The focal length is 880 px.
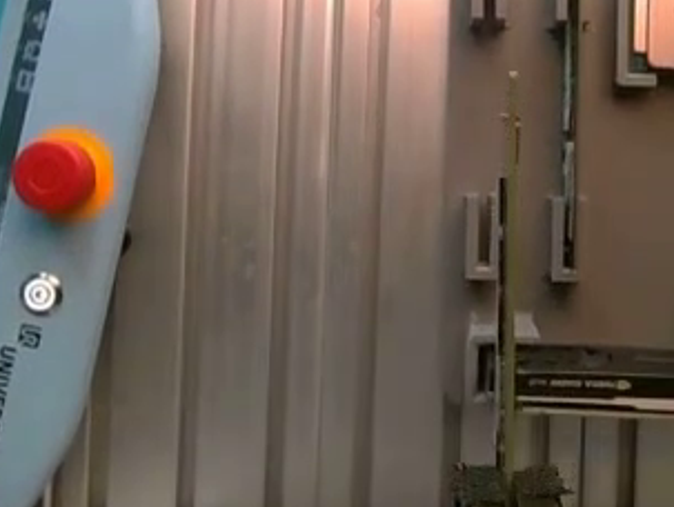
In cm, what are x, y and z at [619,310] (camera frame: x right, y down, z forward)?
(12.5, 2.6, 38.0)

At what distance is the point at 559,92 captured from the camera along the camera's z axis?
376mm

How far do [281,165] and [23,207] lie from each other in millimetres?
107

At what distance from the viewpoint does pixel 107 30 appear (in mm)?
366

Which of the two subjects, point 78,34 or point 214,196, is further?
point 214,196

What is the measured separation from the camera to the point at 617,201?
377mm

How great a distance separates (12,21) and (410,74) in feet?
0.552

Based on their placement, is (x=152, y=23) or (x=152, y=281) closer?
(x=152, y=23)

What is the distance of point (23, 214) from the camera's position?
1.248ft

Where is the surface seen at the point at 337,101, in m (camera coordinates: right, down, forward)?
(0.000, -0.069, 0.398)

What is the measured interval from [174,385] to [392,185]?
0.133 meters

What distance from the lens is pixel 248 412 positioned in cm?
41.3

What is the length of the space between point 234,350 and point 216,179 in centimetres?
7.7

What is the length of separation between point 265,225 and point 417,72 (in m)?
0.097

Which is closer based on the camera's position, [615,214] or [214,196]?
[615,214]

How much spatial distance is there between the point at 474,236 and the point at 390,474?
116mm

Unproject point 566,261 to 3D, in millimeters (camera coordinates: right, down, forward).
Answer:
(97, 4, 366)

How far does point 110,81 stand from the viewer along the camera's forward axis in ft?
1.207

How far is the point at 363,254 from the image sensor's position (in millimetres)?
401

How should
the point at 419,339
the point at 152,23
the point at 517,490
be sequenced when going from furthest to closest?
the point at 419,339, the point at 152,23, the point at 517,490

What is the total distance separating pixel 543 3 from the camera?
37.4 cm

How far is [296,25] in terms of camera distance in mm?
398

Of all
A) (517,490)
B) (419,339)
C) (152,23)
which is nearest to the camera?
(517,490)
